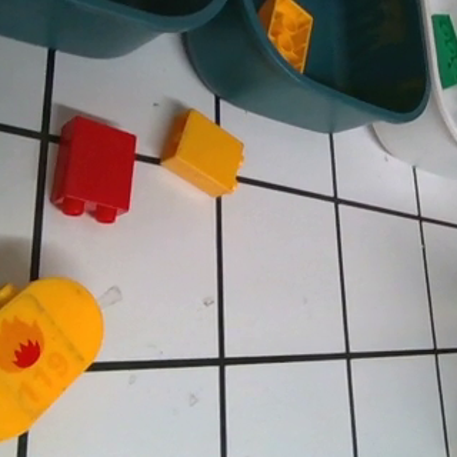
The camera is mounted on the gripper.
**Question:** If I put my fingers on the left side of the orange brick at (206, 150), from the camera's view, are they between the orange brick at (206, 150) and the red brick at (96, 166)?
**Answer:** yes

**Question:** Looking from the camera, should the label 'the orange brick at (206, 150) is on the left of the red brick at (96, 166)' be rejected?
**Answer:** yes

